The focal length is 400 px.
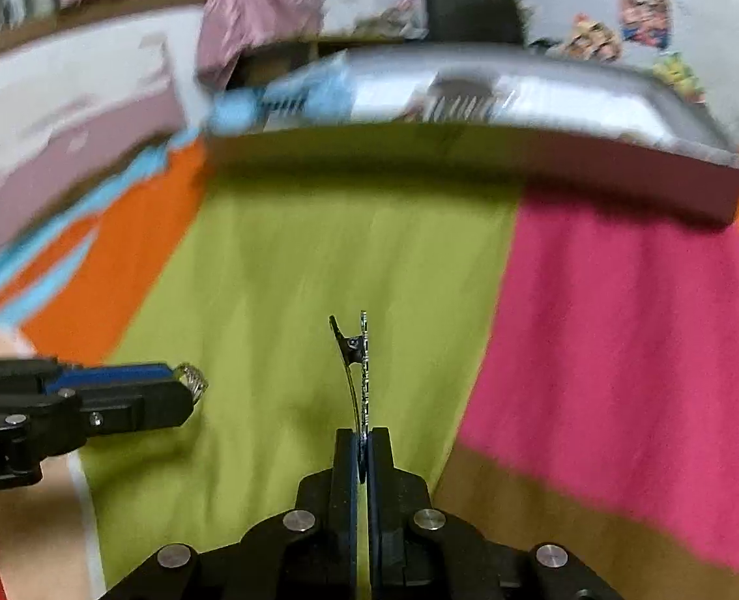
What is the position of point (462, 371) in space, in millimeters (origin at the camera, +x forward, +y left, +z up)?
(167, -40, -30)

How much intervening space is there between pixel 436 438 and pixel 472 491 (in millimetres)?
28

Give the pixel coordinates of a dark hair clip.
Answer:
(359, 365)

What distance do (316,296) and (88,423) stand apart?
0.449ft

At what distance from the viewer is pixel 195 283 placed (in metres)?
0.256

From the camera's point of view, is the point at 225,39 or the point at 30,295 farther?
the point at 225,39

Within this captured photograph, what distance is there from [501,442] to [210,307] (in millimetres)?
190

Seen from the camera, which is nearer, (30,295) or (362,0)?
(30,295)

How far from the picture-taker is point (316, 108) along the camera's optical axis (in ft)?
0.888

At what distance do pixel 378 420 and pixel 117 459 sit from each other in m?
0.143

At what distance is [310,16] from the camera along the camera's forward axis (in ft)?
4.532

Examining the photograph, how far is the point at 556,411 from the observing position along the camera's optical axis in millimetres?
140

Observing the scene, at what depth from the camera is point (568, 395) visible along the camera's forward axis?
0.142 metres

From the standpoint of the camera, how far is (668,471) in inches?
3.99

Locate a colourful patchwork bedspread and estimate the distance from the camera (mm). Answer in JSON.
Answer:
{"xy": [644, 322], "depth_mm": 141}

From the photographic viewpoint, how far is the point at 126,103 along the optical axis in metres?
0.892

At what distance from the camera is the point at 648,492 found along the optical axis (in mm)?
101

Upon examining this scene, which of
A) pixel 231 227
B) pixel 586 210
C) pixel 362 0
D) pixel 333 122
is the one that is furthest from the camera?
pixel 362 0

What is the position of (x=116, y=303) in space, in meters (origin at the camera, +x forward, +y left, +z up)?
(0.259, 0.190, 0.001)

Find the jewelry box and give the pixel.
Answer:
[481, 94]
